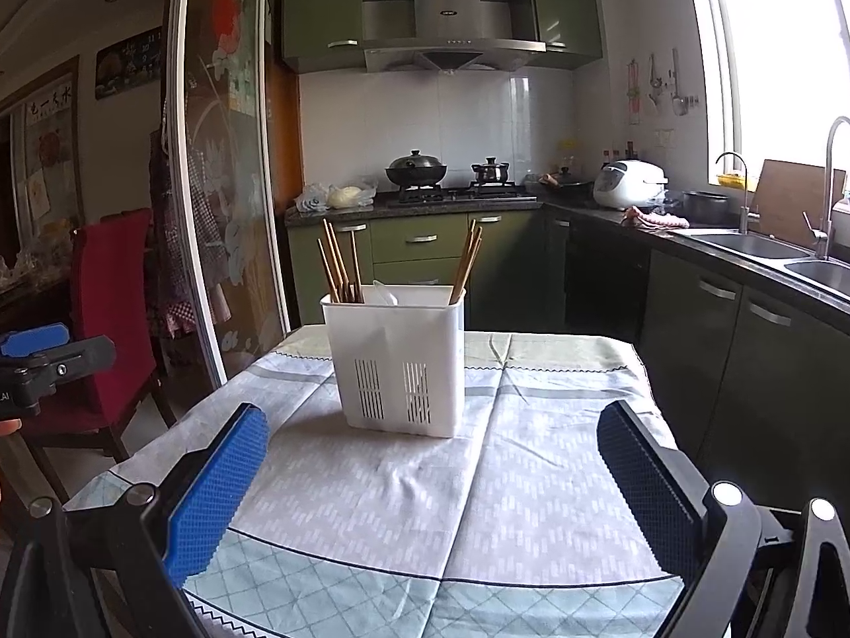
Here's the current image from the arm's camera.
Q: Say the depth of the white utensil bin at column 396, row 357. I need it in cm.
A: about 41 cm
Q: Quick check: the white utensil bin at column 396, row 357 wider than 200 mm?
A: no
